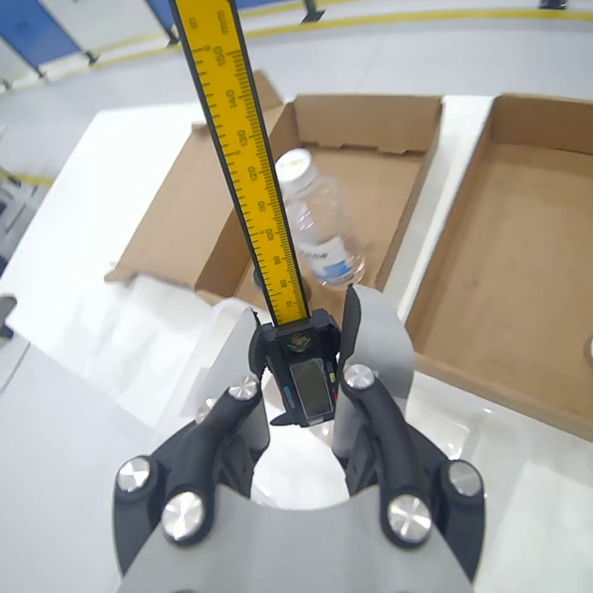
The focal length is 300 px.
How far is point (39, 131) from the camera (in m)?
3.144
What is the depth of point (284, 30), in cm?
195.9
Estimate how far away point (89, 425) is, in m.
1.416
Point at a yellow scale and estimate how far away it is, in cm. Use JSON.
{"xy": [210, 28], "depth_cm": 7.7}
